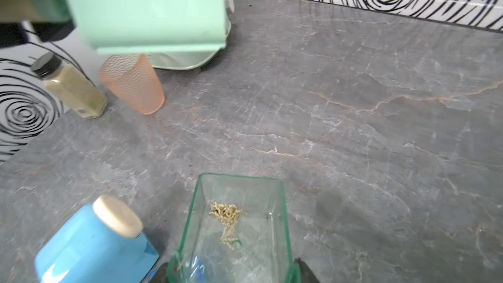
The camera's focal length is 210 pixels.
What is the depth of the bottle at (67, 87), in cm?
34.2
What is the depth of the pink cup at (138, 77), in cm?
30.4
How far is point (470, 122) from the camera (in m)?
0.203
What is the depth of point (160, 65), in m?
0.376
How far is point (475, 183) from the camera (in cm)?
17.7
